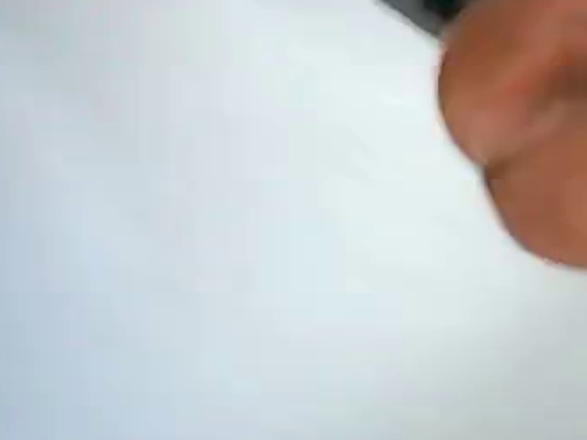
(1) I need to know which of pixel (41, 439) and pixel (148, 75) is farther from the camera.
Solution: pixel (41, 439)
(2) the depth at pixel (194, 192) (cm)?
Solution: ~16.4 cm
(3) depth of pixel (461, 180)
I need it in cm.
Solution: ~15.7 cm
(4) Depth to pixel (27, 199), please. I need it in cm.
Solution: ~16.7 cm
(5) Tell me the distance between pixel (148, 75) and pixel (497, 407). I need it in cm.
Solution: ~10.3 cm
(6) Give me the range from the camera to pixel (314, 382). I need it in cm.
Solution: ~17.8 cm
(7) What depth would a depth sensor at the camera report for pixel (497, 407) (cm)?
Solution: ~17.6 cm
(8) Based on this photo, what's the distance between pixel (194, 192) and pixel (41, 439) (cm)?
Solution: ~7.0 cm
